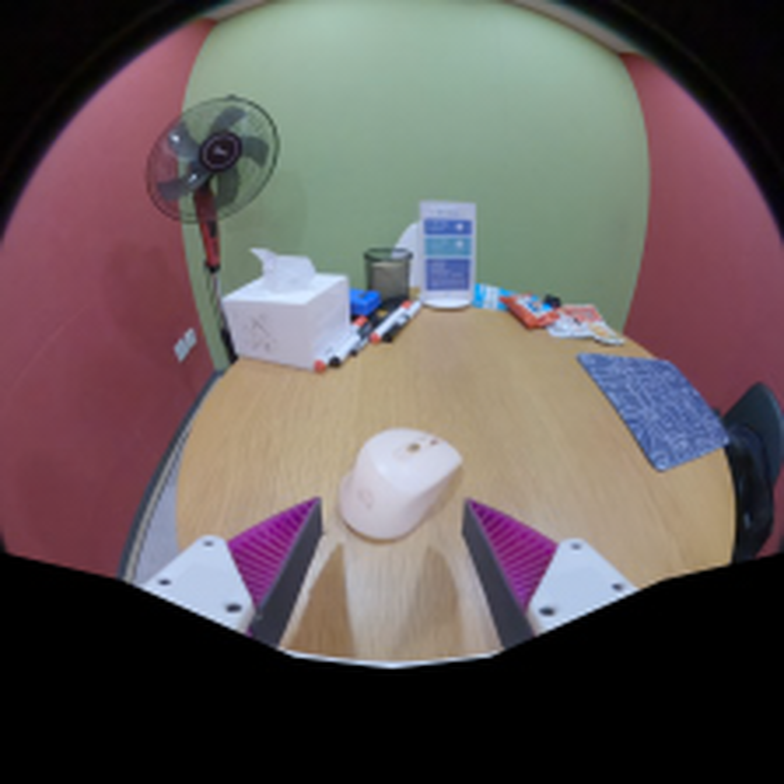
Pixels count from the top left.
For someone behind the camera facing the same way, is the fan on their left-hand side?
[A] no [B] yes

B

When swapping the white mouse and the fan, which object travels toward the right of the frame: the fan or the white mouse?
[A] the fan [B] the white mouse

A

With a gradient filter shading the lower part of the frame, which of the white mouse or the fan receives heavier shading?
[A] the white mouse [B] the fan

A

